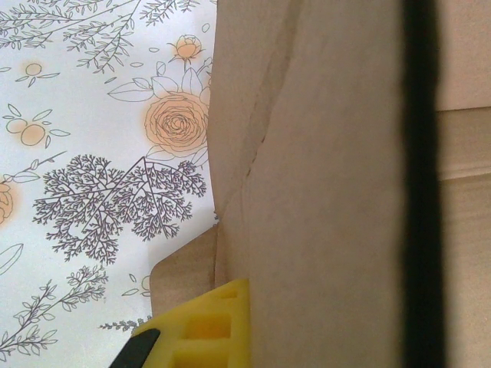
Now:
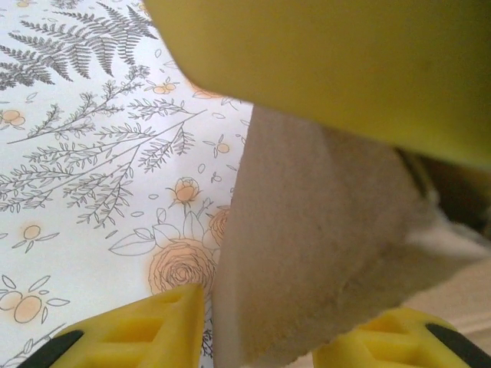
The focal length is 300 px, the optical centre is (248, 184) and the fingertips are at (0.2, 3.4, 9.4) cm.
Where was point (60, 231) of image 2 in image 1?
[61, 72]
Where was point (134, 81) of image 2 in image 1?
out of view
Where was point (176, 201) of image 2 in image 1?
[176, 56]
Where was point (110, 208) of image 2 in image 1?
[109, 56]
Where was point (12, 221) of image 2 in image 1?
[14, 57]
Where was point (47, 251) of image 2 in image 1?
[48, 88]
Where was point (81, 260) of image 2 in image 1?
[81, 100]
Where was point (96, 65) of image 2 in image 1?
out of view
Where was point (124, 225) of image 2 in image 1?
[123, 73]
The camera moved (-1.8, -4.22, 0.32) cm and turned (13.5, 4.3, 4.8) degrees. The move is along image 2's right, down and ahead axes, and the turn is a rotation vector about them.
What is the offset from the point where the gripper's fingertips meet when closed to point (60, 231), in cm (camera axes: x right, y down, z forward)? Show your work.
Same point in image 1: (61, 72)
Lens distortion: small
Without the rotation = (61, 72) rotated by (-13.5, -4.3, -4.8) degrees = (33, 160)
Shift in y = 160 − 231 = -71 px
Pixels from centre = 160 − 184 = -24 px
Depth = (focal length × move down − pixels from centre × move ahead) ÷ shift = (300 × (-4.22) − (-24) × 0.32) ÷ (-71) = (-1266 − (-7.68)) ÷ (-71) = -1258.32 ÷ (-71) = 17.7 cm
Right of the camera = (x − centre x) × depth ÷ focal length = (60 − 248) × 17.7 ÷ 300 = -11.1 cm
Down from the camera = (y − centre y) × depth ÷ focal length = (231 − 184) × 17.7 ÷ 300 = 2.8 cm
Offset = (right, down, depth) − fingertips = (-11.1, 2.8, 17.7) − (0.2, 3.4, 9.4) = (-11.3, -0.6, 8.3) cm
Would the fingertips close on that exact spot? no
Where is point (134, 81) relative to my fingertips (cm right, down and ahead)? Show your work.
Same point in image 1: out of view, so can't triangulate
Depth ≈ 24.8 cm
Right of the camera = (x − centre x) × depth ÷ focal length = (134 − 248) × 24.8 ÷ 300 = -9.4 cm
Down from the camera = (y − centre y) × depth ÷ focal length = (81 − 184) × 24.8 ÷ 300 = -8.5 cm
Offset = (right, down, depth) − fingertips = (-9.4, -8.5, 24.8) − (0.2, 3.4, 9.4) = (-9.6, -11.9, 15.4) cm
Would the fingertips close on that exact spot? no
